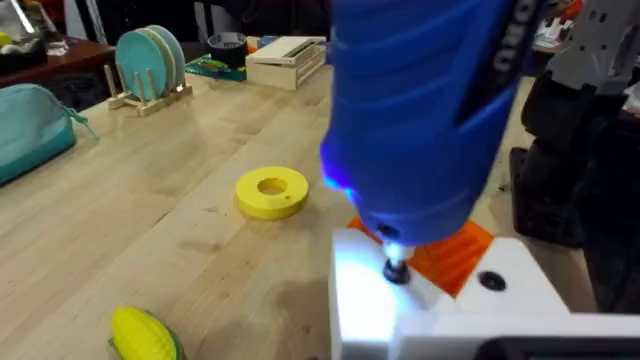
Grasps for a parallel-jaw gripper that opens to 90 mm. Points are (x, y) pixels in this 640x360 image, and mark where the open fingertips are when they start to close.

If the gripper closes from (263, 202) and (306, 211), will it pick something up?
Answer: No

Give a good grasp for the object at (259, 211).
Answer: [[270, 193], [286, 225]]

